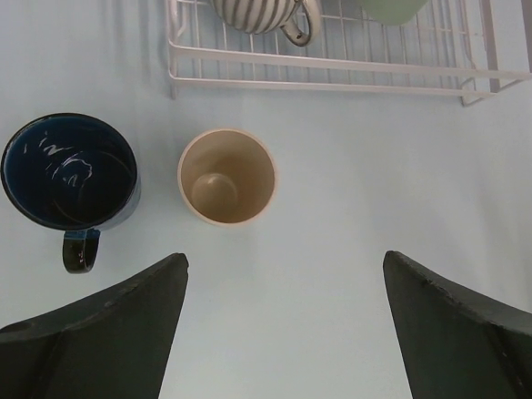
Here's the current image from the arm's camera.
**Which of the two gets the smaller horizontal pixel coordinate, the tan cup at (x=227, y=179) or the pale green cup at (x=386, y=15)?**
The tan cup

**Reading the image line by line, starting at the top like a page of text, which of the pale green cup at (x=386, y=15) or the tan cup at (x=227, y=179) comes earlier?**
The pale green cup

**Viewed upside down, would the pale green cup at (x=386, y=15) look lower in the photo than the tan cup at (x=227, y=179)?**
Yes

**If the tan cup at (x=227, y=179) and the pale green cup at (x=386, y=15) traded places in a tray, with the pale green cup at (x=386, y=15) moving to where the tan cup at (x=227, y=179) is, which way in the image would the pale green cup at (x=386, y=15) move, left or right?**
Left

